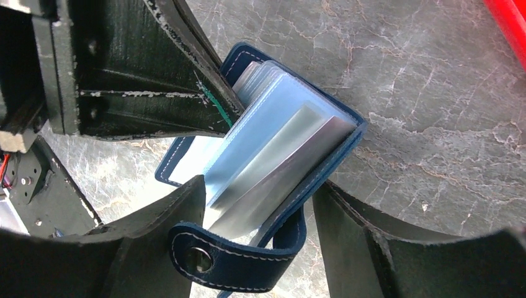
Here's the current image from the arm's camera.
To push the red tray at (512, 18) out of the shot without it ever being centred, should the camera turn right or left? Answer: left
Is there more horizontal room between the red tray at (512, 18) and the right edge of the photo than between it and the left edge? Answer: no
